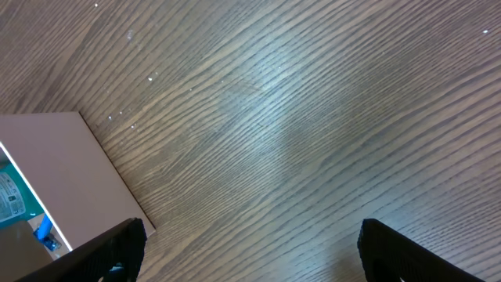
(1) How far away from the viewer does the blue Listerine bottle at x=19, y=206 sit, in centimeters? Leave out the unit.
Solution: 30.9
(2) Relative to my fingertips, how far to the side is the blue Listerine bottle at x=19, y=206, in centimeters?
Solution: left by 28.1
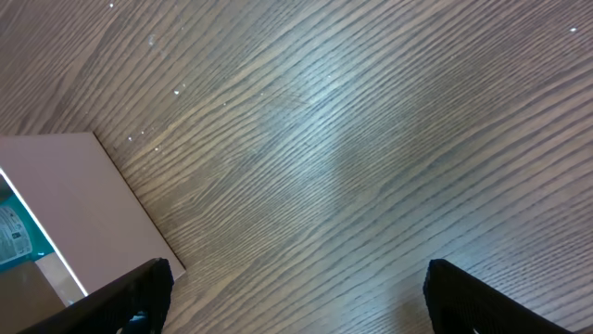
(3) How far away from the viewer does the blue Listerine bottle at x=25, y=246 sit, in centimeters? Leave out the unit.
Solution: 31.0
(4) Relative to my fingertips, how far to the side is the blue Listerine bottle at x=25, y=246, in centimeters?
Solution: left by 28.1
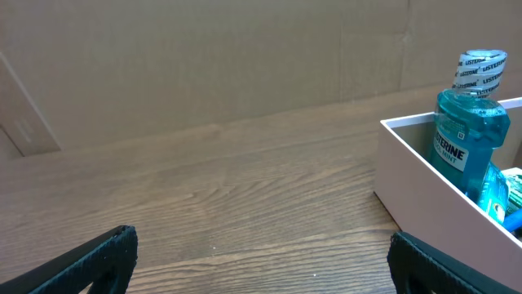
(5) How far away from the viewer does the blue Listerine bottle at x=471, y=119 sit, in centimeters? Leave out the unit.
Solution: 22.3
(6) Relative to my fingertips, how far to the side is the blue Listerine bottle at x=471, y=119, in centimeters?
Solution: right by 17.9
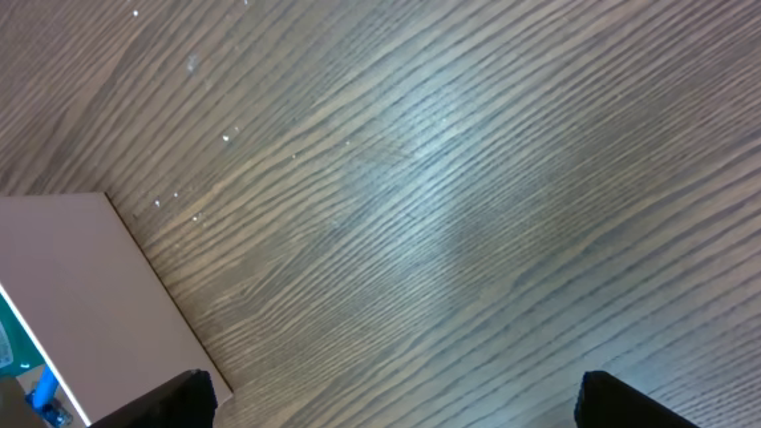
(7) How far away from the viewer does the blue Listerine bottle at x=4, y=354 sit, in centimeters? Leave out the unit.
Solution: 31.0
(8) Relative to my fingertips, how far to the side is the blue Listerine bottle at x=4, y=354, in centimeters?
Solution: left by 28.0
